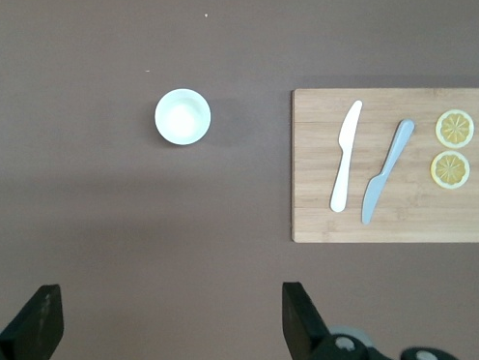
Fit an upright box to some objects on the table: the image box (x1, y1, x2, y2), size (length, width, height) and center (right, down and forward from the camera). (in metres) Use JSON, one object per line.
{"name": "white bowl", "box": [155, 89, 211, 145], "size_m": [0.075, 0.074, 0.066], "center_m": [-0.081, -0.091, 0.547]}

